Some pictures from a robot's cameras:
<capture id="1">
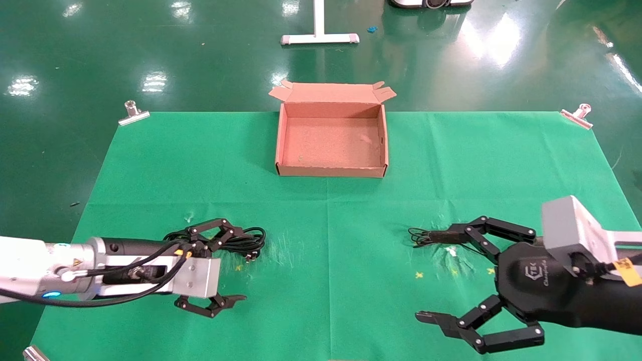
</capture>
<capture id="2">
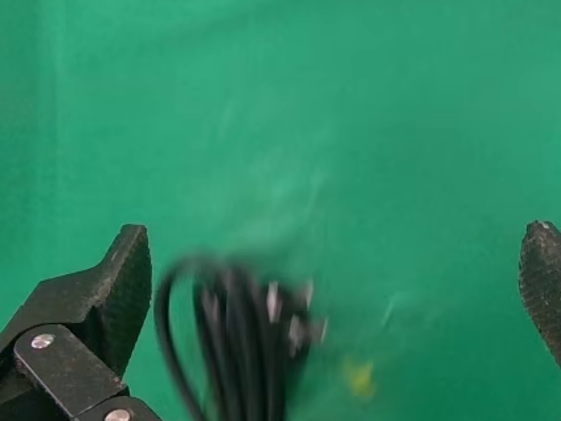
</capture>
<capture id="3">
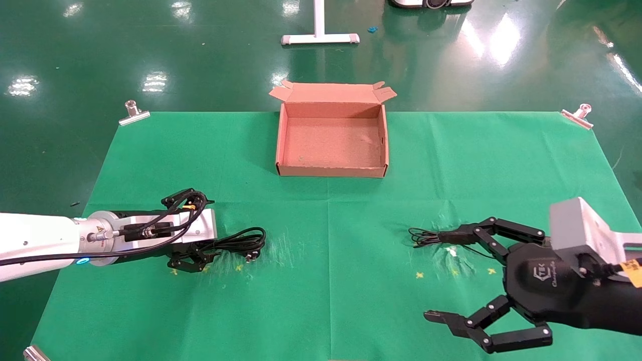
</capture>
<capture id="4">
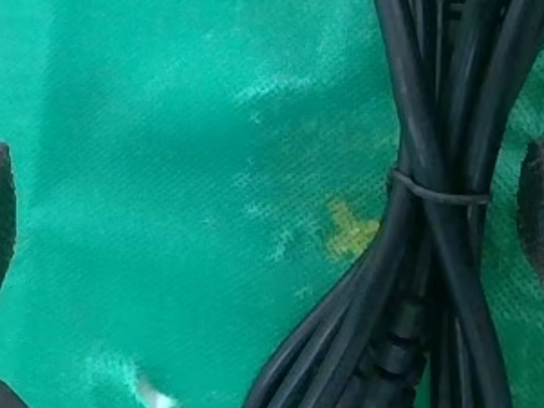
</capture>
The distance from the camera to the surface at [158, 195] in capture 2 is 27 centimeters.
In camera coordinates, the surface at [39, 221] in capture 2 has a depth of 30 centimeters.
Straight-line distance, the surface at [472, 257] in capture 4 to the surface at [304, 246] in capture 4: 5 centimeters.
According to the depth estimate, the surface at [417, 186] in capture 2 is 22 centimeters from the camera.
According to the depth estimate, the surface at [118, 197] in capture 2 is 28 centimeters from the camera.
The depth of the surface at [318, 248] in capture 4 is 18 centimeters.
